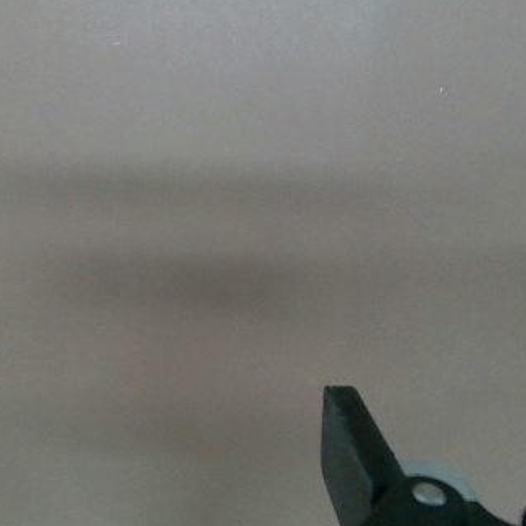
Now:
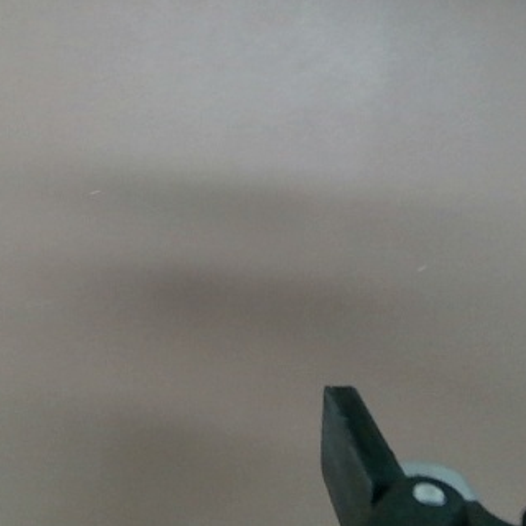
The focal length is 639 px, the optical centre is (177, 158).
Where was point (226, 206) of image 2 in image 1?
[252, 44]
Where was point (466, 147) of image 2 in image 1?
out of view
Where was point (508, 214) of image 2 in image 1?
[522, 27]
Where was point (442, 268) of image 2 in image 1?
[463, 86]
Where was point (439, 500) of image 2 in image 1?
on the gripper
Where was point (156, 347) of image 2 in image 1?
[192, 194]
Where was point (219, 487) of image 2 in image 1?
[261, 324]
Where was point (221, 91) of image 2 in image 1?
out of view
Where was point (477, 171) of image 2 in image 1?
out of view
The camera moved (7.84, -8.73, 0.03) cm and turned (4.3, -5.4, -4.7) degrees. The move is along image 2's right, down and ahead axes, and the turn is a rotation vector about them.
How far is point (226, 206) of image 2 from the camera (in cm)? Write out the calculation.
Same point in image 1: (252, 44)
Lens distortion: small
Without the rotation = (252, 44) rotated by (-4.3, 5.4, 4.7) degrees = (320, 100)
Disparity in y = 100 - 206 = -106 px
Pixels from centre = 100 - 158 = -58 px
Depth = (focal length * move down - pixels from centre * move ahead) / disparity = (639 * (-8.73) - (-58) * 0.03) / (-106) = (-5578.47 - (-1.74)) / (-106) = -5576.73 / (-106) = 52.6 cm
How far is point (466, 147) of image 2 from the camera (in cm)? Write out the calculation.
Same point in image 1: out of view, so can't triangulate
Estimated depth ≈ 49.5 cm
